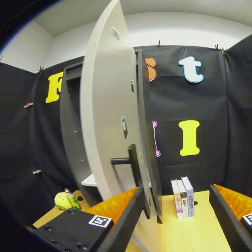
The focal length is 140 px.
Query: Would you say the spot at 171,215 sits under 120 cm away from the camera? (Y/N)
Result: Y.
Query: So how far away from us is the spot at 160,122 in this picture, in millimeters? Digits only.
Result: 844
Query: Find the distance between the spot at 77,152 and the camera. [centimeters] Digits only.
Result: 65.6
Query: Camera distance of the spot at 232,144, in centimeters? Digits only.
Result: 68.1
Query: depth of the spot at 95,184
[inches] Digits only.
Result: 22.3
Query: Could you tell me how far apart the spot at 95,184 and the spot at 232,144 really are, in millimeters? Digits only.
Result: 863
